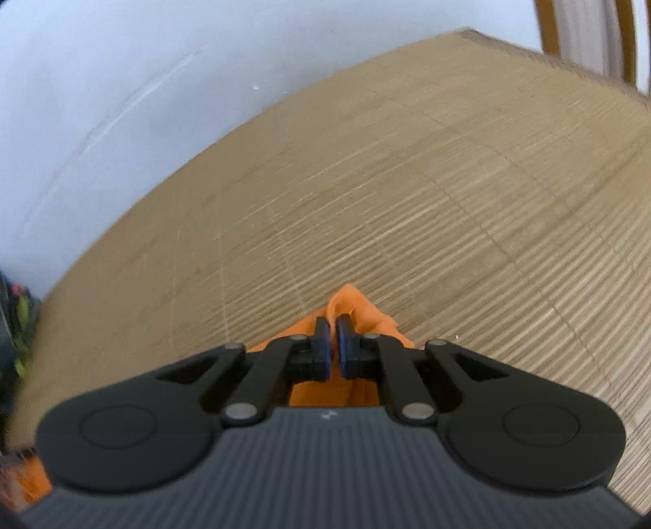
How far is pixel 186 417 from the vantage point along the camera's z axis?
0.178 feet

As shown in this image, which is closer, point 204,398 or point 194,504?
point 194,504

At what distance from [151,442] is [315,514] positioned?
3.5 cm

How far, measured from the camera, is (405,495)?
0.038 meters

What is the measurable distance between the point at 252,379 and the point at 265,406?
0.52 inches

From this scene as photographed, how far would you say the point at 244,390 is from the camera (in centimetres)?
6.9

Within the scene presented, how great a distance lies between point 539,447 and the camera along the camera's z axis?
4.2 cm

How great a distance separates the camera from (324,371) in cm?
9.9

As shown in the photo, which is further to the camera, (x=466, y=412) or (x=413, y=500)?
(x=466, y=412)

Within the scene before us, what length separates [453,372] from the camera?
73 mm

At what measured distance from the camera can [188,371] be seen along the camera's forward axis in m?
0.078

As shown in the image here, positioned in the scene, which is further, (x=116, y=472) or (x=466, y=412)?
(x=466, y=412)

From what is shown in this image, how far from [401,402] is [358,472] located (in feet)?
0.077

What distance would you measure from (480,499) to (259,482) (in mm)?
36

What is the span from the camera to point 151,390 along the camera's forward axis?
0.201 ft

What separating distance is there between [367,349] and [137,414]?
0.079 m

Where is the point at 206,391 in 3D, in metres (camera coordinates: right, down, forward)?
(-0.031, 0.029, 0.065)

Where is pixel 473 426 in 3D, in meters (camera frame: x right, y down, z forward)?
(0.029, 0.032, 0.052)

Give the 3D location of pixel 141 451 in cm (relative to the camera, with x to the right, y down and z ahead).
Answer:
(-3.7, 3.4, 4.2)

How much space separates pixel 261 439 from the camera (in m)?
0.051
